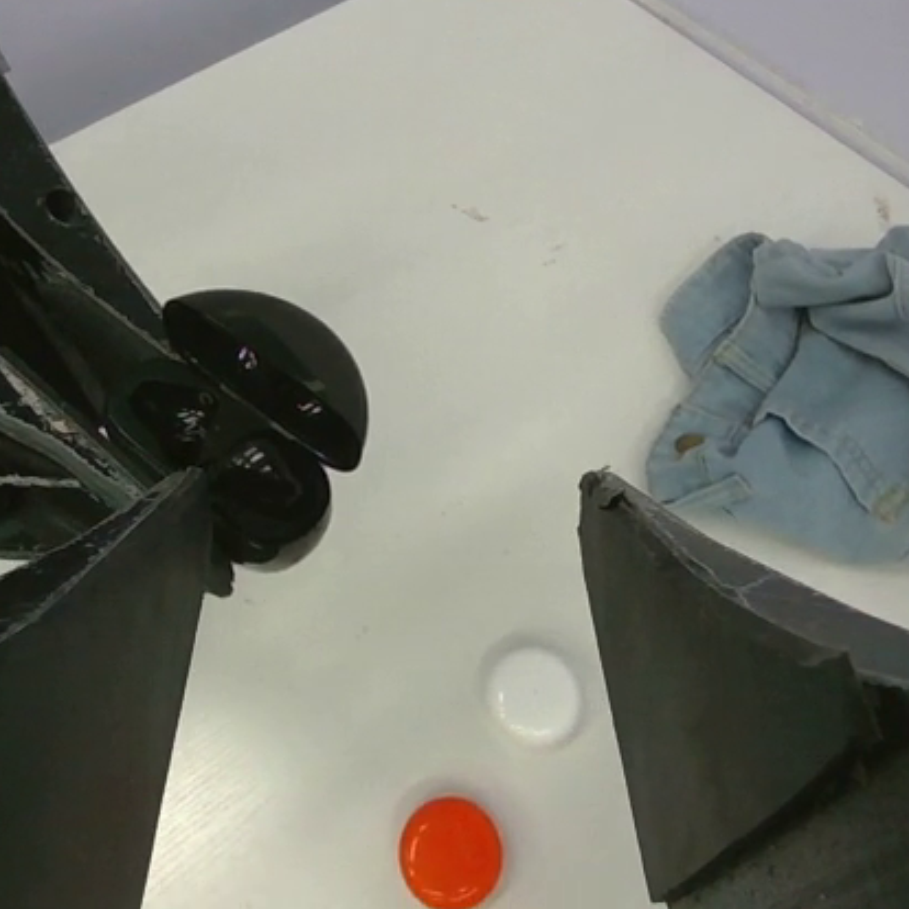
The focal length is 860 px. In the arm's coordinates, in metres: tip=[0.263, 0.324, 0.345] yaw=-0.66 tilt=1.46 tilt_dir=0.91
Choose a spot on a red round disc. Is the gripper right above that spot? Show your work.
Red round disc: at (451, 853)
Where the gripper would land: (415, 781)
Gap right in the image ≈ 0.017 m
Gap up in the image ≈ -0.034 m
Image right, in the arm's axes = (cos(yaw), sin(yaw)) = (cos(-0.66), sin(-0.66)) = (0.790, -0.613)
Image up, in the arm's axes = (-sin(yaw), cos(yaw)) = (0.613, 0.790)
Move = gap right × image right + gap up × image up = 0.017 × (0.790, -0.613) + (-0.034) × (0.613, 0.790) = (-0.007, -0.037) m
New position = tip + move = (0.263, 0.324) + (-0.007, -0.037) = (0.256, 0.287) m
Length of the move = √((-0.007)² + (-0.037)²) = 0.038 m
Lined up (within 0.02 m)? 0.038 ≥ 0.02, so no
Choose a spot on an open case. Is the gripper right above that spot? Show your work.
Open case: at (264, 389)
Where the gripper would land: (415, 781)
Gap right in the image ≈ -0.023 m
Gap up in the image ≈ 0.017 m
Image right, in the arm's axes = (cos(yaw), sin(yaw)) = (cos(-0.66), sin(-0.66)) = (0.790, -0.613)
Image up, in the arm's axes = (-sin(yaw), cos(yaw)) = (0.613, 0.790)
Move = gap right × image right + gap up × image up = -0.023 × (0.790, -0.613) + 0.017 × (0.613, 0.790) = (-0.008, 0.028) m
New position = tip + move = (0.263, 0.324) + (-0.008, 0.028) = (0.255, 0.352) m
Length of the move = √((-0.008)² + 0.028²) = 0.029 m
Lined up (within 0.02 m)? 0.029 ≥ 0.02, so no
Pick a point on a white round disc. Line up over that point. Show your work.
White round disc: at (539, 692)
Where the gripper would land: (415, 781)
Gap right in the image ≈ 0.066 m
Gap up in the image ≈ 0.042 m
Image right, in the arm's axes = (cos(yaw), sin(yaw)) = (cos(-0.66), sin(-0.66)) = (0.790, -0.613)
Image up, in the arm's axes = (-sin(yaw), cos(yaw)) = (0.613, 0.790)
Move = gap right × image right + gap up × image up = 0.066 × (0.790, -0.613) + 0.042 × (0.613, 0.790) = (0.078, -0.007) m
New position = tip + move = (0.263, 0.324) + (0.078, -0.007) = (0.341, 0.317) m
Length of the move = √(0.078² + (-0.007)²) = 0.078 m
Lined up already (within 0.02 m)? 0.078 ≥ 0.02, so no
